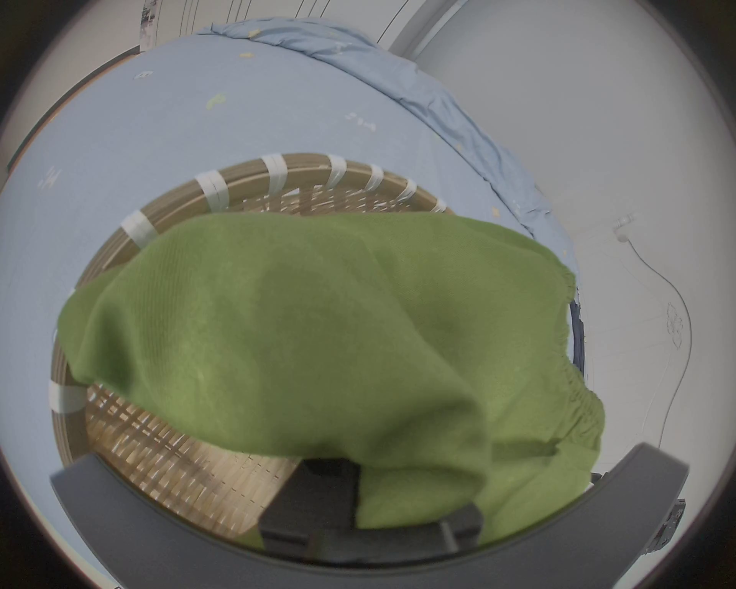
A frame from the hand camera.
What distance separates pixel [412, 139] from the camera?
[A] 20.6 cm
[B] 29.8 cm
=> B
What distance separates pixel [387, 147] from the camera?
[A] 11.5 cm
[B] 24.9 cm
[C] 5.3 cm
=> B
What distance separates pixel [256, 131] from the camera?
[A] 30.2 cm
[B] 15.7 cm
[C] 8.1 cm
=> B
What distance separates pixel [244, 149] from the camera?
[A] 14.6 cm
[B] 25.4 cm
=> A
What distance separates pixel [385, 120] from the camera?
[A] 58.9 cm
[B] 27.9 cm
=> B
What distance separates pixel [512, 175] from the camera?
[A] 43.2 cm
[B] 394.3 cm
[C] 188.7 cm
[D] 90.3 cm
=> A
